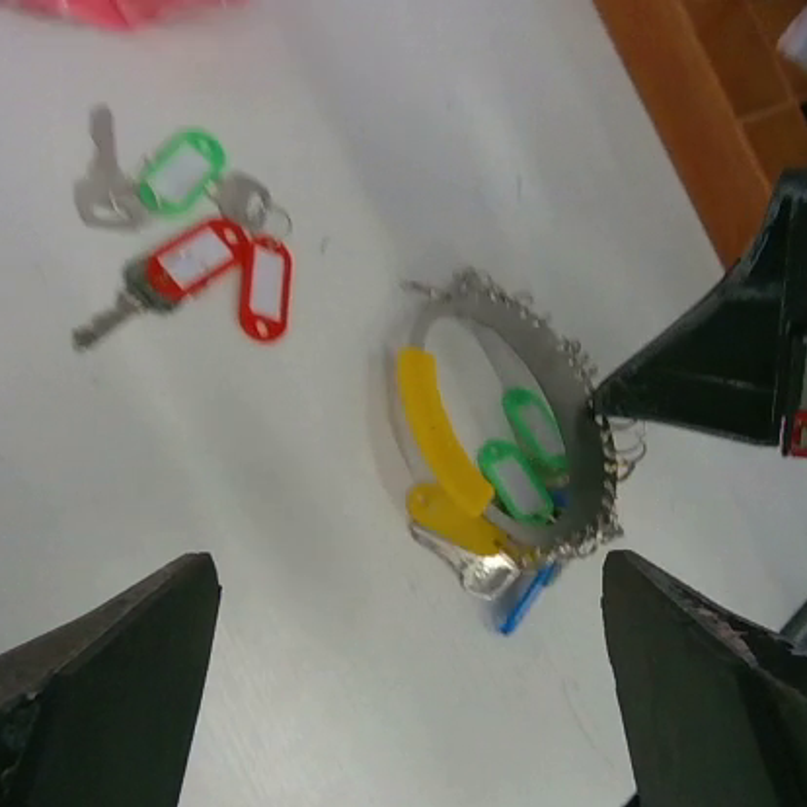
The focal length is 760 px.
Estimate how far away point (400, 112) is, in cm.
38.3
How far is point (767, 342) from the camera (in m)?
0.29
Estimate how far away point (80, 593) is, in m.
0.26
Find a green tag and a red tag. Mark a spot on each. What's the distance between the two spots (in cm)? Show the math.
Green tag: at (186, 164), depth ≈ 31.1 cm
Red tag: at (269, 262), depth ≈ 32.3 cm
Difference in the image plane ≈ 5.0 cm
Depth difference = 32.3 - 31.1 = 1.2 cm
Straight-line distance = sqrt(difference in the image plane^2 + depth difference^2) = sqrt(5.0^2 + 1.2^2) = 5.1 cm
